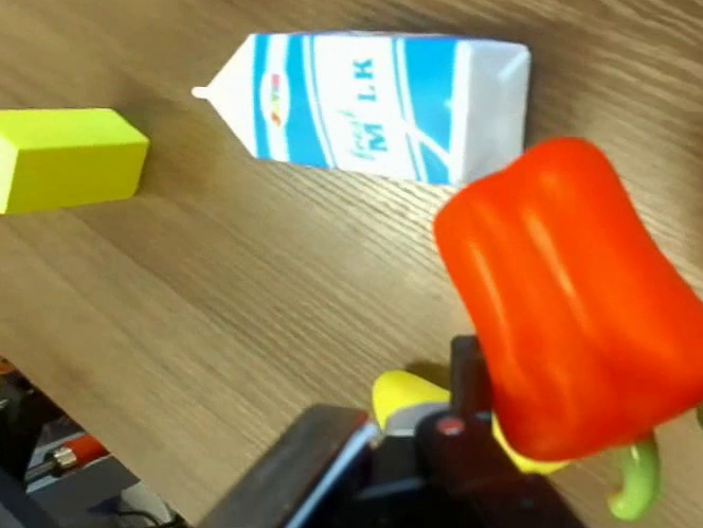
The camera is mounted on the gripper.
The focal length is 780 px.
[request] What's the distance between point x=44, y=345 and the orange bell pepper at x=565, y=277 (metres)?
[reply] 0.347
[request] Find the distance between the orange bell pepper at x=565, y=277 and the camera. In metres, please.
[reply] 0.140
[request] What's the camera's distance to point x=223, y=52 (metres)?
[reply] 0.312
[request] camera to point x=37, y=351 distance pls
In metres, please.
[reply] 0.430
[request] depth of point x=46, y=407
In metres, please.
[reply] 0.493
